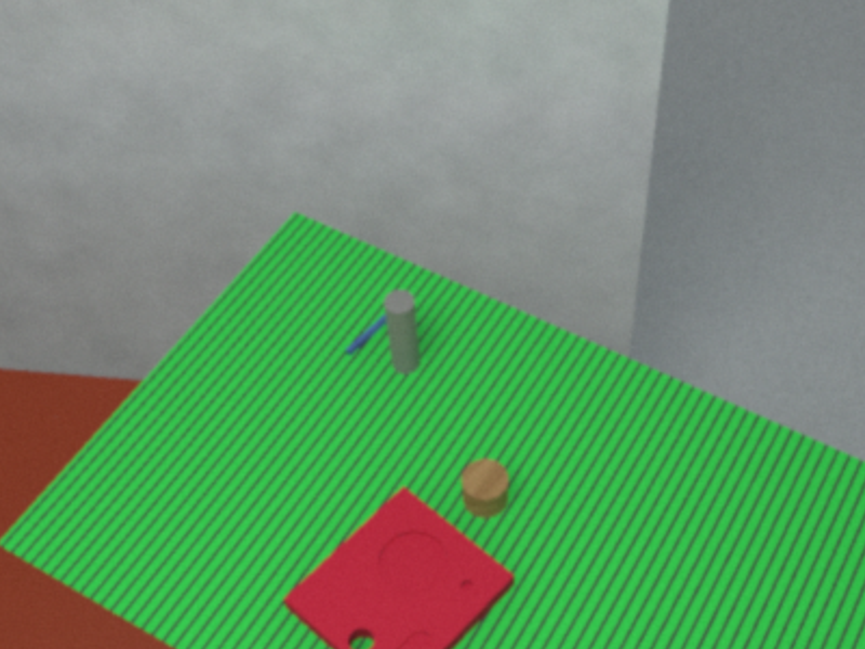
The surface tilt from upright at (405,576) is 90 deg.
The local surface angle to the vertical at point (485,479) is 90 deg.
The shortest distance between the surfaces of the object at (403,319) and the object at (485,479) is 11.3cm.
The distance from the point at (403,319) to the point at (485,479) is 13.8cm.
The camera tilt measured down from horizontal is 52 deg.
